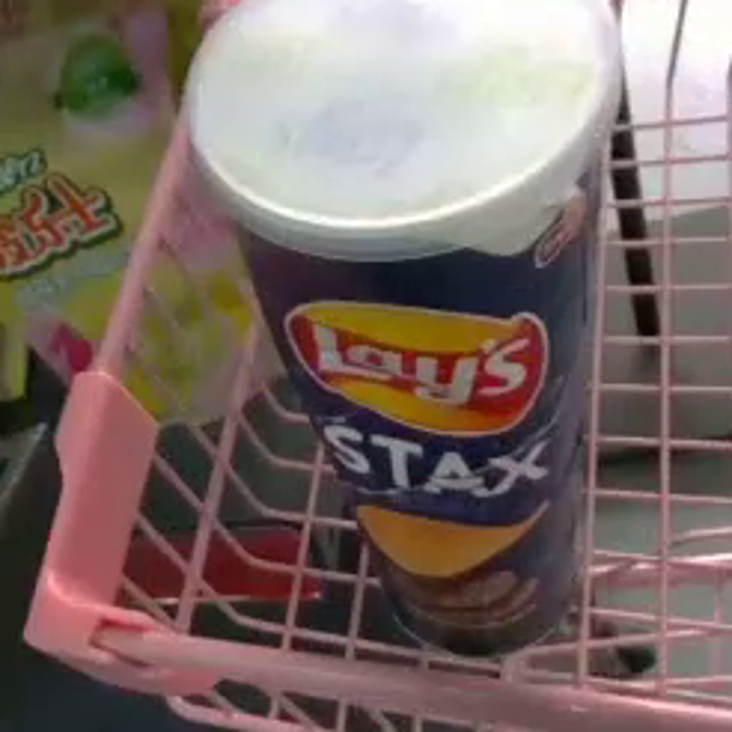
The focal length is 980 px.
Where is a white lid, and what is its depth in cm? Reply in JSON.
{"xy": [406, 78], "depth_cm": 14.8}
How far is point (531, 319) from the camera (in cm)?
16.3
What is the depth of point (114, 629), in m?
0.220
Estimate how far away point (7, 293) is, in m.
0.467
